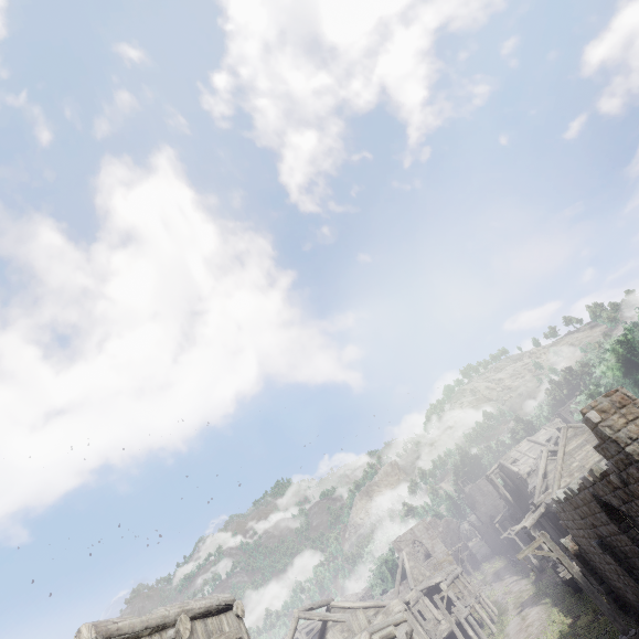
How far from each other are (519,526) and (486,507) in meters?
47.9

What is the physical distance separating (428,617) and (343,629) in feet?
28.8

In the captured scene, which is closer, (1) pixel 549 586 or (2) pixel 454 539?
(1) pixel 549 586

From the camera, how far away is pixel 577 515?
14749 millimetres

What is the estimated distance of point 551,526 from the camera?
1170 inches

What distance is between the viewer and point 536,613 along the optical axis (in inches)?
1001

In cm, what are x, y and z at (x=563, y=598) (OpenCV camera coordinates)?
(1644, 1883, 2275)

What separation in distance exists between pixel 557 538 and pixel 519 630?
9.59 m

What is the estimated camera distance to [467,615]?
86.9 ft

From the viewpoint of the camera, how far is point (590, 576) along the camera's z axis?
17385mm

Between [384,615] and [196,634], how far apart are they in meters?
18.4

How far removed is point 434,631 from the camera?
26415mm

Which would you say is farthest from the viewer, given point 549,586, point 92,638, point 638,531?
point 549,586

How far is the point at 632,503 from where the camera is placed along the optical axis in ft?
33.8

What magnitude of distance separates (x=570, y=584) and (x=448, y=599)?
50.3 feet

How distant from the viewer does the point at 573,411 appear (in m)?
59.5

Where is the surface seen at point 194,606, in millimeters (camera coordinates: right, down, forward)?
(-2942, 6838, 8199)

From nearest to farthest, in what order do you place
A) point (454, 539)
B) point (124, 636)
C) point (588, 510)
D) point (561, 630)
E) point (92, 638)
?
point (92, 638), point (124, 636), point (588, 510), point (561, 630), point (454, 539)

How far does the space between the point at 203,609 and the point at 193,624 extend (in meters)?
0.42

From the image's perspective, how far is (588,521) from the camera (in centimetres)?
1413

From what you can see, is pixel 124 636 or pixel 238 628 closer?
pixel 124 636

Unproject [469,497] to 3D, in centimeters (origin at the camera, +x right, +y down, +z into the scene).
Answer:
(3251, 3854, 7415)

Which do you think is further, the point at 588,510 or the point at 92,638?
the point at 588,510
